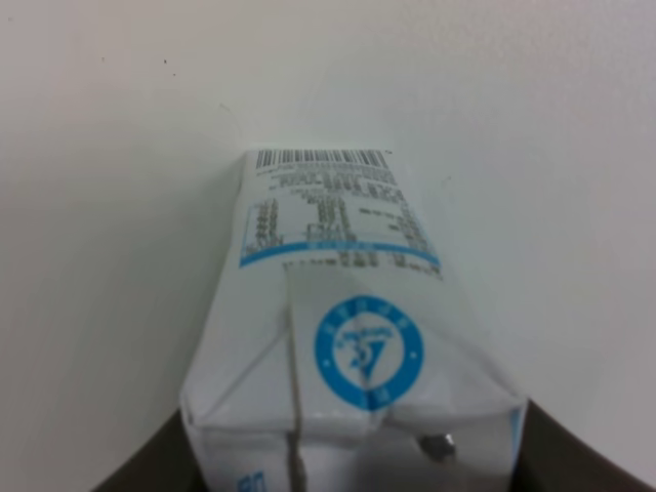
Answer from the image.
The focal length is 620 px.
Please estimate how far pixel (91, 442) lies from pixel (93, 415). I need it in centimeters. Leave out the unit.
0.5
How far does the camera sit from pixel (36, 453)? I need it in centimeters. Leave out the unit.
10.0
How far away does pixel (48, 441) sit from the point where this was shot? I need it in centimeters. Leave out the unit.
10.3
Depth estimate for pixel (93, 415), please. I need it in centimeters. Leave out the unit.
11.0
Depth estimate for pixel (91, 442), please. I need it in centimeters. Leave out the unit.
11.1
